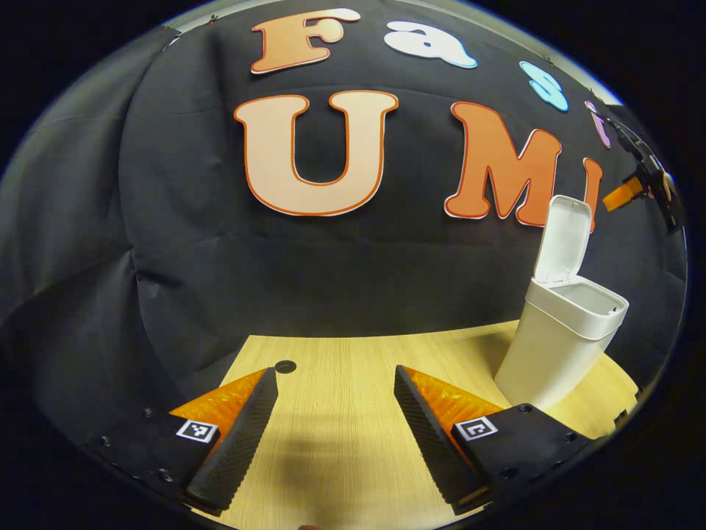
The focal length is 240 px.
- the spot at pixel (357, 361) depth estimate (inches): 21.1
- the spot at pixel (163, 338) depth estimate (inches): 15.0
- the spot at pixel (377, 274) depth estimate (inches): 19.1
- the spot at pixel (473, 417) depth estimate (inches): 2.7
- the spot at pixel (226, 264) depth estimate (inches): 18.2
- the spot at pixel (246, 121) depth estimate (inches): 13.6
